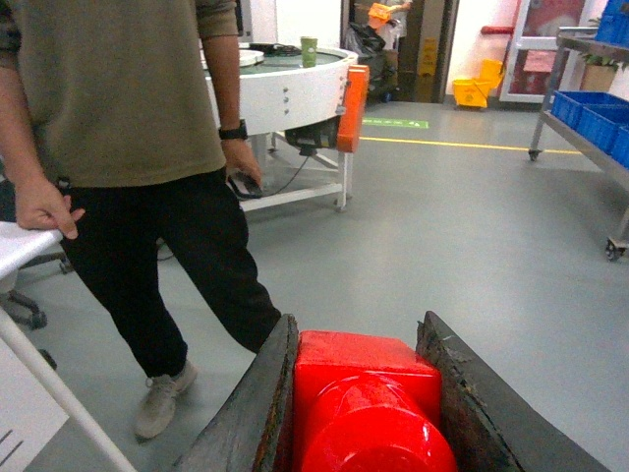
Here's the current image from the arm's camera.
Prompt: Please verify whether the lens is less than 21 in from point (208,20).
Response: no

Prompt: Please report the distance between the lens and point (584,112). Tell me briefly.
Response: The z-distance from the camera to point (584,112) is 240.6 cm.

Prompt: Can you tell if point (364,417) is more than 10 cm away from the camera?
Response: no

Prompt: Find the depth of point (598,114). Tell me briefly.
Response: The camera is separated from point (598,114) by 225.0 cm.

